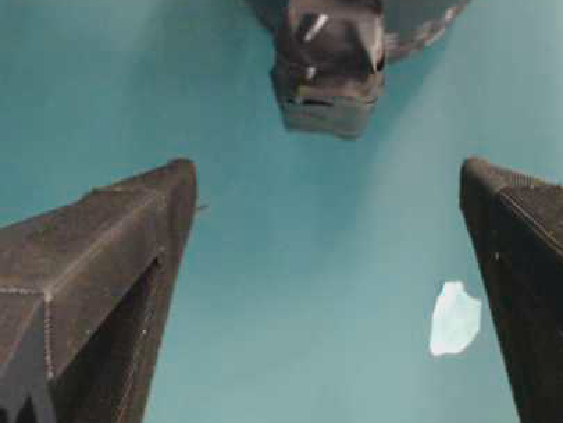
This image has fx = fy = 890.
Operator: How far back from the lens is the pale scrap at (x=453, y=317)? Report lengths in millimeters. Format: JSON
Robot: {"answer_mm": 215}
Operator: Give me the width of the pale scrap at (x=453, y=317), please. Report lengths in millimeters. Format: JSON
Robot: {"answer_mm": 13}
